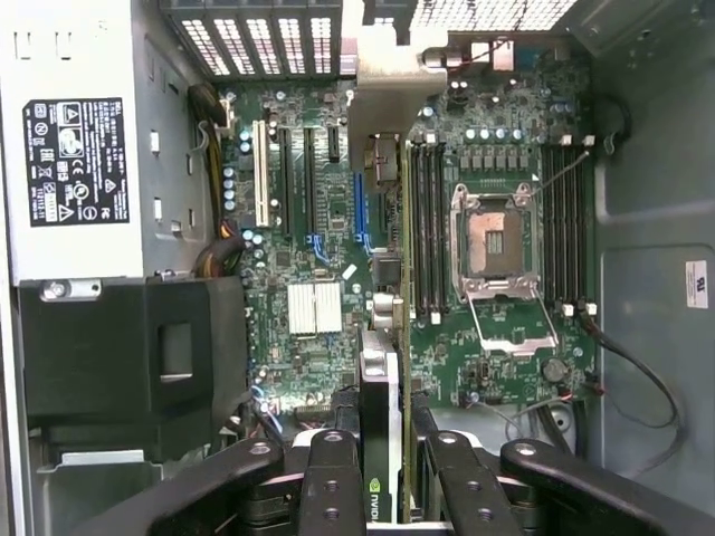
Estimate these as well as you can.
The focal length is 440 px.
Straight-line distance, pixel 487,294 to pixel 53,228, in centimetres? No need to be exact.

My estimate is 31 cm.

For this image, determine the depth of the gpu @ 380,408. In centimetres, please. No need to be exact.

It's about 13 cm away.

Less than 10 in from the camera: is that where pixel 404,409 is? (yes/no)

yes

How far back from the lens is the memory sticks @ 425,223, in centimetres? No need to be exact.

I'd estimate 38 cm.

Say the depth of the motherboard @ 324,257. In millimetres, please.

It's about 375 mm away.

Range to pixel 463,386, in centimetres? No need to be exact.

About 39 cm.

